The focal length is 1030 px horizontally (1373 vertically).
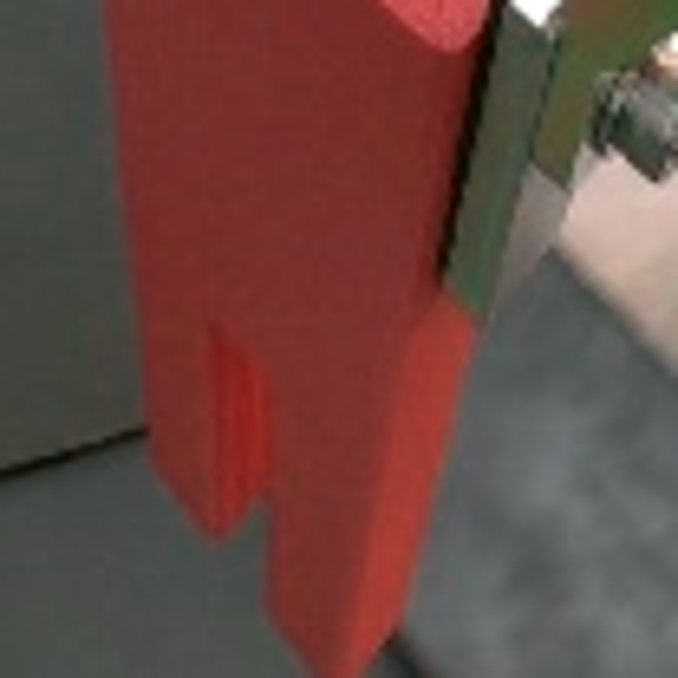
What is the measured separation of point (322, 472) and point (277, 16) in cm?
6.7

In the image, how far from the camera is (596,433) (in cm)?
61.2

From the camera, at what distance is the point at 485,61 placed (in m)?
0.105

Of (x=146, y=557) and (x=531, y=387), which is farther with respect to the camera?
(x=531, y=387)

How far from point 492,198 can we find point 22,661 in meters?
0.380

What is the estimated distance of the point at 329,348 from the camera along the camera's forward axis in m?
0.145

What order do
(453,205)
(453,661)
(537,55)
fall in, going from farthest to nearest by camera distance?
(453,661) → (453,205) → (537,55)

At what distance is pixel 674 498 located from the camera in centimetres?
59.8

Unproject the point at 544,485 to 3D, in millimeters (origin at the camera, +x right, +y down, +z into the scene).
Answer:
(116, 62, 603)

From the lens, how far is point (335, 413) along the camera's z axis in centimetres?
15.3

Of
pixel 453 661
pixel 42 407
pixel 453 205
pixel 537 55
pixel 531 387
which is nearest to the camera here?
pixel 537 55

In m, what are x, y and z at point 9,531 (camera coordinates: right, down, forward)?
(-0.158, 0.069, 0.482)

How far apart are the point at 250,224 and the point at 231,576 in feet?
1.382

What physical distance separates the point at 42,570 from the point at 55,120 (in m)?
0.173

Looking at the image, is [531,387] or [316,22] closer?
[316,22]

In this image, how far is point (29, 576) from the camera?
18.56 inches

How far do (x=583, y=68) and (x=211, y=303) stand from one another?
0.081 metres

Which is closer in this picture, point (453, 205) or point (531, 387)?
point (453, 205)

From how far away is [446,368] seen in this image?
15.2 centimetres

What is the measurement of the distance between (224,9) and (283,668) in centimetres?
43.2

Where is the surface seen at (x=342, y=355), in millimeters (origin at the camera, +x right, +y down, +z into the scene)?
(0, 2, 143)

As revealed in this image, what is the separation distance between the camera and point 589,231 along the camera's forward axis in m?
0.730

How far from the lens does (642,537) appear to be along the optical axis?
59.0 centimetres
